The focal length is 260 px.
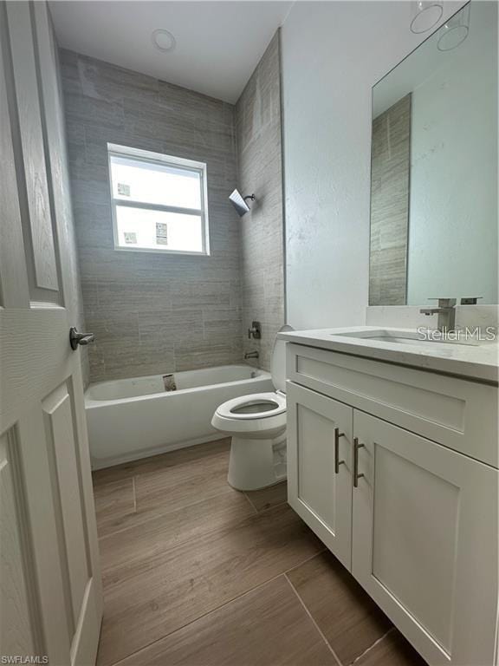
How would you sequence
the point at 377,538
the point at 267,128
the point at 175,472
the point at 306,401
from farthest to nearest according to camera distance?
the point at 267,128
the point at 175,472
the point at 306,401
the point at 377,538

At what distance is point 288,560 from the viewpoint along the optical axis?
1028 millimetres

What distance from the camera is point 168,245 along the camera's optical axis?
8.23 ft

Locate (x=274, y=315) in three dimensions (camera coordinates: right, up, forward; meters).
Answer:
(0.21, 0.15, 2.20)

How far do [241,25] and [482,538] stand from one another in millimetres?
2838

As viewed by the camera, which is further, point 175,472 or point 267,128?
point 267,128

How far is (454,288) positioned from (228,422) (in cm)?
115

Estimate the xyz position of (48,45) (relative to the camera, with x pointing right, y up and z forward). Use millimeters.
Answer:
(-571, 817, 747)

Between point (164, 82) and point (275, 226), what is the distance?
1618 mm

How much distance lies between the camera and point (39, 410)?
0.50 m

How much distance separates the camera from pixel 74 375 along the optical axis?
0.76 m

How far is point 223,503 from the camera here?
1.34m

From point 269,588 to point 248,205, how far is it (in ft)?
8.24

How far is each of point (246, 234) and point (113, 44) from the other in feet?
5.31

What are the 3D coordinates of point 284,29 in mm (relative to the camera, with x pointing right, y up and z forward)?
(237, 2050, 1771)

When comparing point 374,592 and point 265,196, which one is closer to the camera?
point 374,592

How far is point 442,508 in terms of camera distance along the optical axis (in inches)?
22.7

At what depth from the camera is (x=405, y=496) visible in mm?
661

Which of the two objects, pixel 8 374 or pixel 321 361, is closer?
pixel 8 374

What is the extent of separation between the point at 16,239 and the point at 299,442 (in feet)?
3.45

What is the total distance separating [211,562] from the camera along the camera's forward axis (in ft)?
3.38

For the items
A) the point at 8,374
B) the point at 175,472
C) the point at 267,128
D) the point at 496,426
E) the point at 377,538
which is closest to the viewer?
the point at 8,374

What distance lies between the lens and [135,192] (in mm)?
2373
